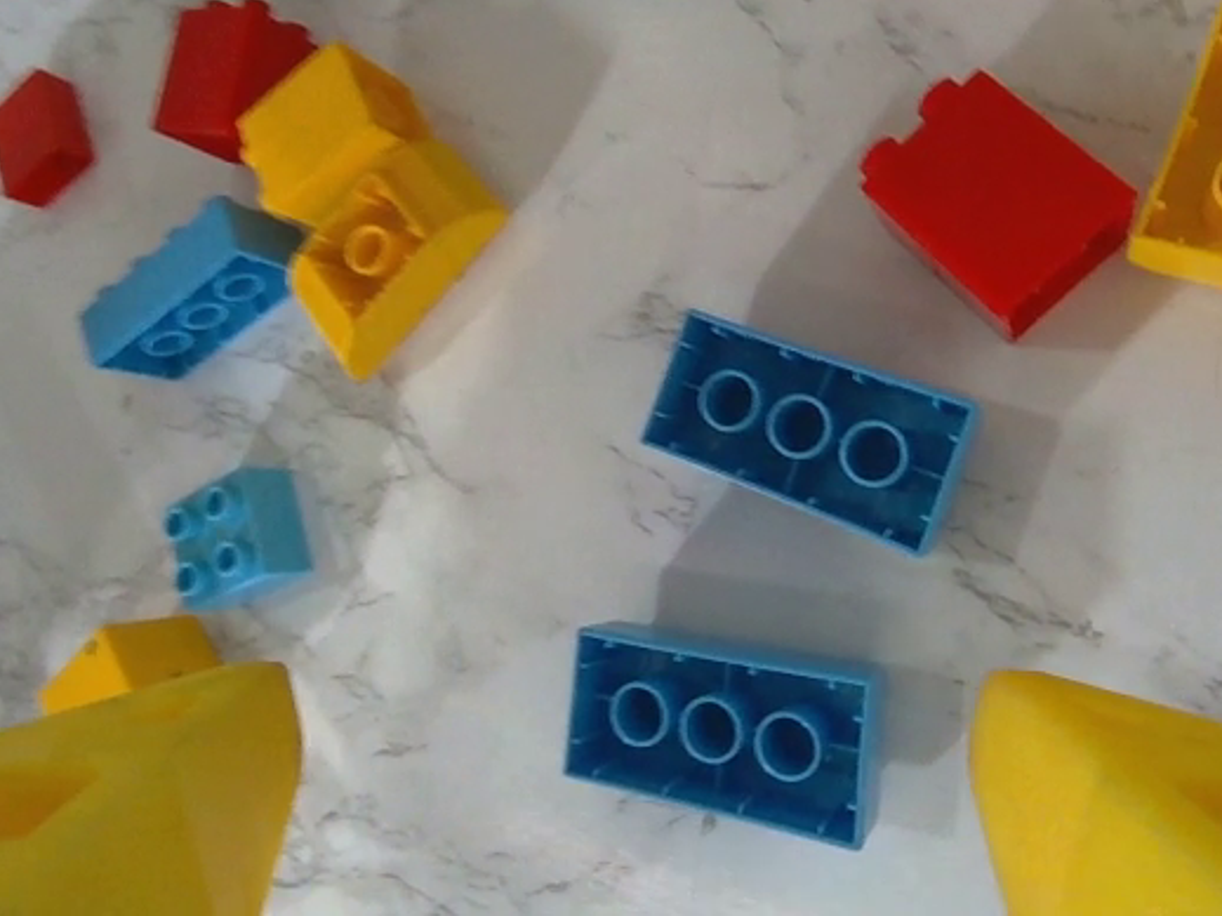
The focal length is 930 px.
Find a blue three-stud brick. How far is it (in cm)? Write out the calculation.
Pixel: (721, 728)
Opposite edges: (571, 707), (879, 760)
Size in pixels = sqrt((879 - 571)**2 + (760 - 707)**2) = 313 px
True size ~ 6.5 cm
Distance = focal length * true size / size in pixels = 930 * 6.5 / 313 = 19.3 cm
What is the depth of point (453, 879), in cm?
23.0
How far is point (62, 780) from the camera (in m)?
0.070
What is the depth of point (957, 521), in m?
0.195
